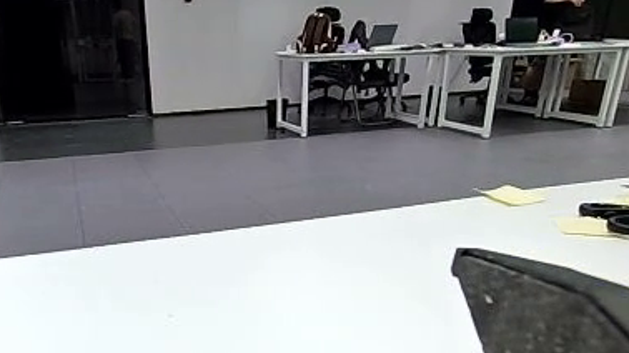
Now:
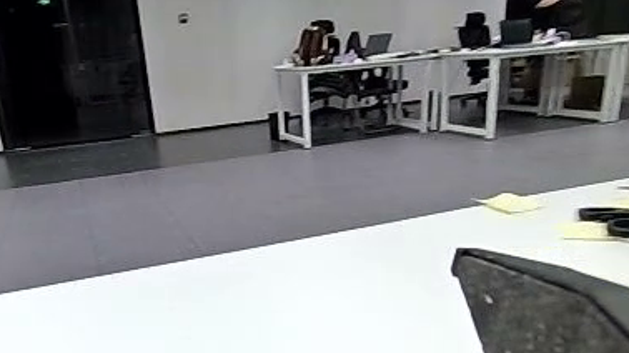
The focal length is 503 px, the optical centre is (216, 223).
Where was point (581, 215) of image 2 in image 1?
[584, 210]
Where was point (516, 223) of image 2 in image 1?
[517, 216]
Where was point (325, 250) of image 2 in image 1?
[318, 232]
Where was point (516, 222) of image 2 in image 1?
[517, 214]
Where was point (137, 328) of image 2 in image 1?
[116, 301]
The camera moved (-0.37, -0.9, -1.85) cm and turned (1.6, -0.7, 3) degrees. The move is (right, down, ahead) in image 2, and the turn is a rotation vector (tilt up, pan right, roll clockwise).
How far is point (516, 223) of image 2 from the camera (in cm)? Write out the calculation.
Match in image 1: (517, 216)
Lens distortion: small
With the camera's turn undone = (517, 216) rotated by (-1.6, 0.7, -3) degrees = (525, 214)
Parallax in x = 525 − 516 = 9 px, too small to triangulate
Estimated depth ≈ 51.6 cm
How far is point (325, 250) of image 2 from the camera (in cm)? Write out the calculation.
Match in image 1: (318, 232)
Lens distortion: small
With the camera's turn undone = (318, 232) rotated by (-1.6, 0.7, -3) degrees = (325, 241)
Parallax in y = 241 − 250 = -9 px, too small to triangulate
Estimated depth ≈ 47.3 cm
